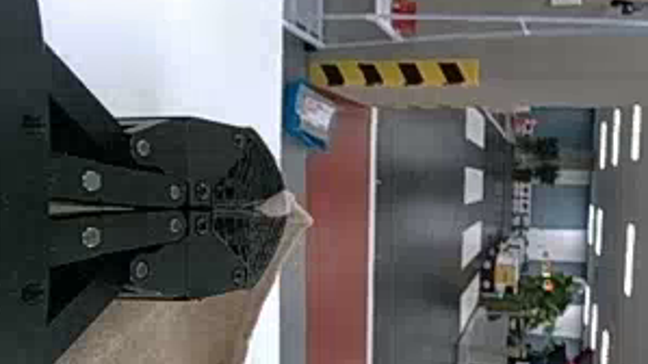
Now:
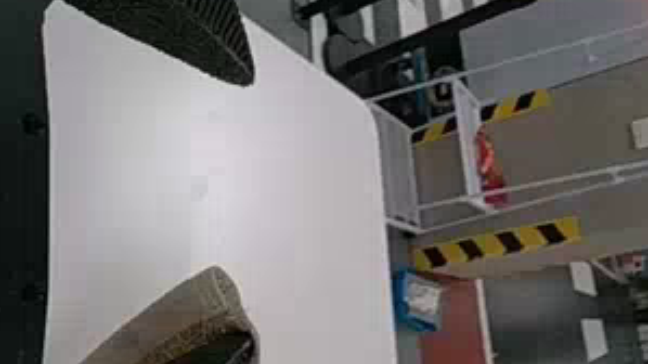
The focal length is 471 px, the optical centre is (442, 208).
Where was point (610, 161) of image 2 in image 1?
[522, 10]
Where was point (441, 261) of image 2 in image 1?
[338, 80]
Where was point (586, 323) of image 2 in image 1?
[468, 171]
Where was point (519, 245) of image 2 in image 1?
[418, 79]
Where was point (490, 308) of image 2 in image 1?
[381, 139]
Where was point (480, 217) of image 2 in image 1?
[386, 42]
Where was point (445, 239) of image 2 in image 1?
[346, 58]
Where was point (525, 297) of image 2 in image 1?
[417, 136]
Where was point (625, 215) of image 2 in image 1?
[523, 68]
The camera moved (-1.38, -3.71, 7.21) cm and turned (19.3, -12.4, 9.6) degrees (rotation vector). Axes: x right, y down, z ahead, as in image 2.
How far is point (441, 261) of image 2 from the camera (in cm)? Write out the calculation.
Same point in image 1: (338, 80)
Lens distortion: small
Without the rotation = (338, 80) rotated by (-19.3, 12.4, -9.6) degrees = (438, 252)
Shift in y = 252 − 261 = -9 px, too small to triangulate
Estimated depth ≈ 225.1 cm
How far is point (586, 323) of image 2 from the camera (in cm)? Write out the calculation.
Same point in image 1: (468, 171)
Lens distortion: small
Without the rotation = (468, 171) rotated by (-19.3, 12.4, -9.6) degrees = (583, 321)
Shift in x = 583 − 586 = -3 px, too small to triangulate
Estimated depth ≈ 652.1 cm
